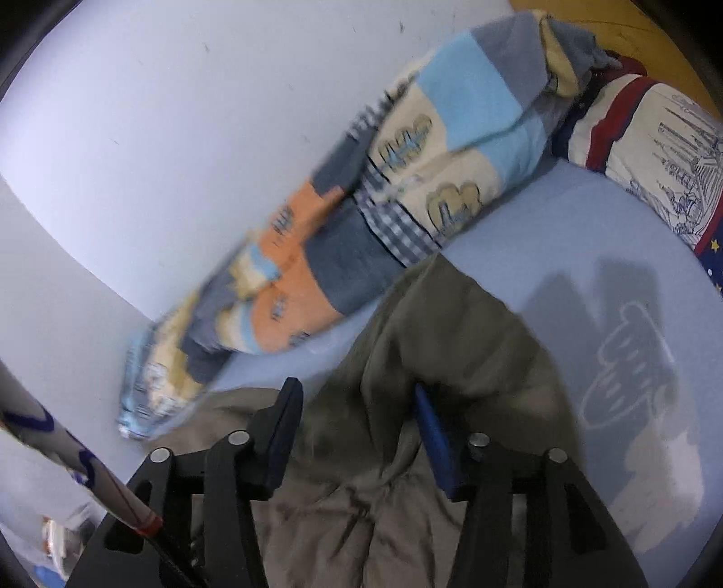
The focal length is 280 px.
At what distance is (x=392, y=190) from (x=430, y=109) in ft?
0.478

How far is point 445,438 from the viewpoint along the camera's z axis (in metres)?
0.076

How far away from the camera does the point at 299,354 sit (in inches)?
17.98

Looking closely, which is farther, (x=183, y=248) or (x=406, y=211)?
(x=183, y=248)

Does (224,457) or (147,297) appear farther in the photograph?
(147,297)

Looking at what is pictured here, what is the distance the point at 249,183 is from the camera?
0.746m

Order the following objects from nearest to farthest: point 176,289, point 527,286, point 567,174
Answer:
point 527,286
point 567,174
point 176,289

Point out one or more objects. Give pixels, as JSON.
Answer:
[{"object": "printed pillow", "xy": [655, 149]}]

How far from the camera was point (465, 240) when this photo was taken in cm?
37.2

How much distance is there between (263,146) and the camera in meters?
0.671

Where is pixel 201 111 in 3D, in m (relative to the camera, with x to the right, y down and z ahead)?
(-0.447, -0.575, 0.548)

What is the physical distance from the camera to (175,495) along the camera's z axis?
0.050 meters

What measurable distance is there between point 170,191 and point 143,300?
59.4cm

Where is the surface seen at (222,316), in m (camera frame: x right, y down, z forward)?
(-0.267, 0.011, 0.504)

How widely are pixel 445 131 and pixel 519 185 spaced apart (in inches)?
6.10

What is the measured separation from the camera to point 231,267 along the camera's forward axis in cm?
57.6

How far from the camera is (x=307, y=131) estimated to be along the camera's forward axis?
0.658 meters

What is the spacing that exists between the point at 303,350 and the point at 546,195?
46.4 cm
